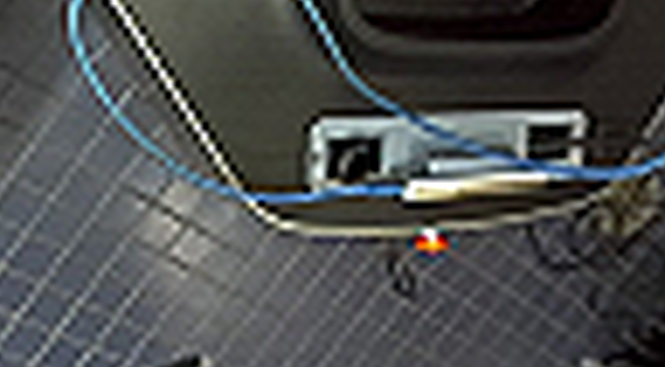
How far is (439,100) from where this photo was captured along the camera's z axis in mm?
437

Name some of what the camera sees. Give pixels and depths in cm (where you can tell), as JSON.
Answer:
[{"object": "dark blue tiled floor", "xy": [65, 273], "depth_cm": 71.9}, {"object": "blue cable", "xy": [308, 10]}]

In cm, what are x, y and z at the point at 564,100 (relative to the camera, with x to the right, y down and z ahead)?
(17.3, -6.3, 47.4)

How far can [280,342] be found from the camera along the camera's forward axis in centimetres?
87.9

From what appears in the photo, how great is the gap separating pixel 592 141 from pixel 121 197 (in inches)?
19.71

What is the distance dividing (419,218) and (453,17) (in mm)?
150

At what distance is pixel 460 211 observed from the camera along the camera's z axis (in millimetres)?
460

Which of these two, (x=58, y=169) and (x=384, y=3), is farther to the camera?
(x=58, y=169)

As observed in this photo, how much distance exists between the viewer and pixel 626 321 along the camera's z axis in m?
1.148

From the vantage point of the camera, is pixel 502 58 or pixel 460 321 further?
pixel 460 321

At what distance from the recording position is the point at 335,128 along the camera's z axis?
0.413 meters

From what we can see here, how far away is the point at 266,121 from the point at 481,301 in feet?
2.285

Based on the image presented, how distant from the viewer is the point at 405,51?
0.393 metres

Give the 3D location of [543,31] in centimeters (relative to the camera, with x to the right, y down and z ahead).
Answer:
(14.9, -10.9, 44.7)

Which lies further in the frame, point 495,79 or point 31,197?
point 31,197

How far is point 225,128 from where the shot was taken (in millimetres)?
391

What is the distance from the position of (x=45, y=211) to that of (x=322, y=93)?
0.433 meters

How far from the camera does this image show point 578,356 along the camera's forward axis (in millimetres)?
1132
